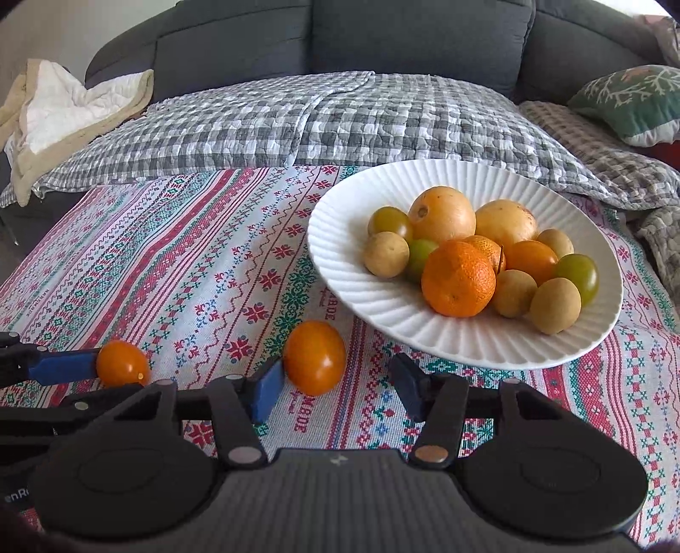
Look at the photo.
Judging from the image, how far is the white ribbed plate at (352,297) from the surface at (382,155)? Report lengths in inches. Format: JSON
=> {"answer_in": 8.9}
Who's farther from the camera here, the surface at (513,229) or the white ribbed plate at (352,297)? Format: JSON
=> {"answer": "surface at (513,229)"}
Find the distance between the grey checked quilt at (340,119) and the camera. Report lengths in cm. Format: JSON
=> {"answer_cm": 33.2}
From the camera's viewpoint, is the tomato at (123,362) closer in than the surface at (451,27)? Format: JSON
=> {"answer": true}
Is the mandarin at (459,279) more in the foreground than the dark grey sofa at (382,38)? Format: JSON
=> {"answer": true}
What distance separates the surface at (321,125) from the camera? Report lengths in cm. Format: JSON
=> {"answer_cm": 33.4}
